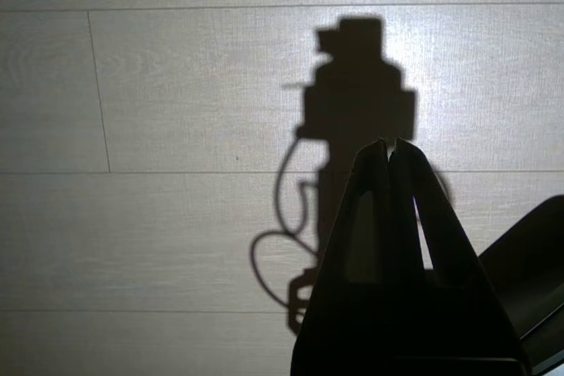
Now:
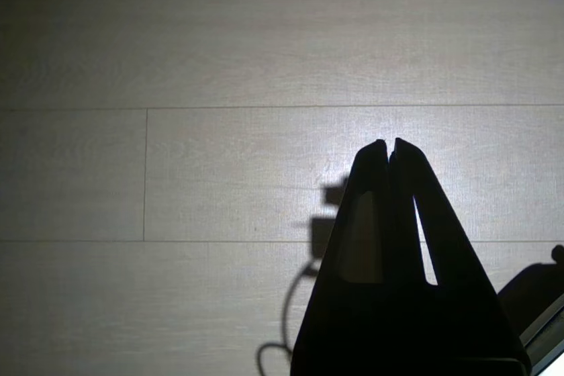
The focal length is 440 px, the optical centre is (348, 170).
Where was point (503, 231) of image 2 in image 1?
[524, 160]
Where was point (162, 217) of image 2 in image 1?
[127, 146]
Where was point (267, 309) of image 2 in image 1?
[257, 244]
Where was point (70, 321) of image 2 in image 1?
[45, 257]
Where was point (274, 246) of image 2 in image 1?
[260, 177]
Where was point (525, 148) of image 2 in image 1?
[562, 60]
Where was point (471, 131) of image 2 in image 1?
[498, 38]
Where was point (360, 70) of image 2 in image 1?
out of view
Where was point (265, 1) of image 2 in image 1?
out of view
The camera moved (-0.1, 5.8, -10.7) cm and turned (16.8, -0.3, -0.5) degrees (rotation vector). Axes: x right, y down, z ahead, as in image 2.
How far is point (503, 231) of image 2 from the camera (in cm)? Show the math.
Match in image 1: (524, 160)
Lens distortion: small
Corrected for the turn = (524, 160) rotated by (-16.8, 0.3, 0.5) degrees = (533, 294)
Disparity in y = 294 - 231 = 63 px
Pixels from centre = 294 - 170 = 124 px
Depth = (focal length * move down - pixels from centre * move ahead) / disparity = (440 * 5.8 - 124 * (-10.7)) / 63 = (2552 - (-1326.8)) / 63 = 3878.8 / 63 = 61.6 cm
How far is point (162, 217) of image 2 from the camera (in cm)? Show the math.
Match in image 1: (127, 146)
Lens distortion: small
Corrected for the turn = (127, 146) rotated by (-16.8, 0.3, 0.5) degrees = (124, 275)
Disparity in y = 275 - 217 = 58 px
Pixels from centre = 275 - 170 = 105 px
Depth = (focal length * move down - pixels from centre * move ahead) / disparity = (440 * 5.8 - 105 * (-10.7)) / 58 = (2552 - (-1123.5)) / 58 = 3675.5 / 58 = 63.4 cm
